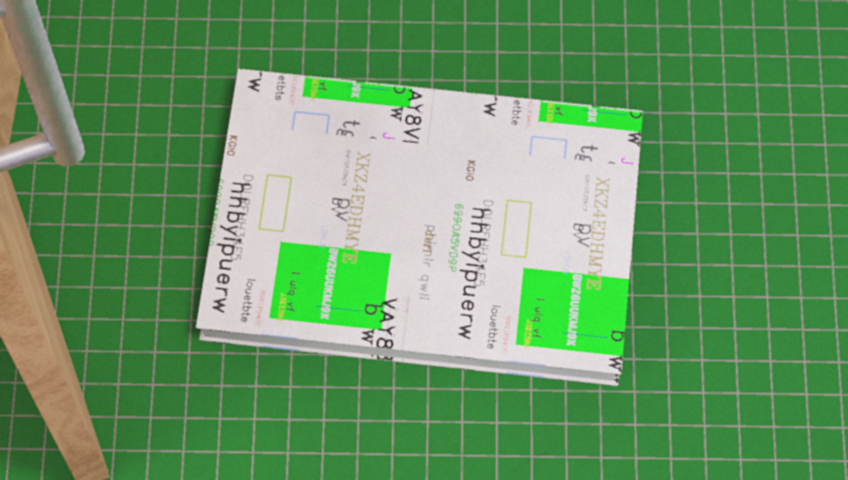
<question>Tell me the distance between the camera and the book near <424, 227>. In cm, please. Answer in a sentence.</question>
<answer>Relative to the camera, the book near <424, 227> sits at a depth of 98.7 centimetres.</answer>
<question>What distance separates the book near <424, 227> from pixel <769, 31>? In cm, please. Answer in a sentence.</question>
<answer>The estimated distance from pixel <769, 31> to the book near <424, 227> is 20.1 centimetres.</answer>
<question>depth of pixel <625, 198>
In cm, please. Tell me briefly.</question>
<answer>Along the camera's viewing axis, pixel <625, 198> is 99.3 centimetres out.</answer>
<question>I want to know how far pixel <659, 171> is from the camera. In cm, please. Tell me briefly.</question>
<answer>The z-distance from the camera to pixel <659, 171> is 101.7 centimetres.</answer>
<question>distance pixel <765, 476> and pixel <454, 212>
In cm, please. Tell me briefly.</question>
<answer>The Euclidean distance from pixel <765, 476> to pixel <454, 212> measures 18.4 centimetres.</answer>
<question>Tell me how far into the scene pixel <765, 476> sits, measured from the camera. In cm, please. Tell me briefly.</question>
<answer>Pixel <765, 476> is at a depth of 96.0 centimetres.</answer>
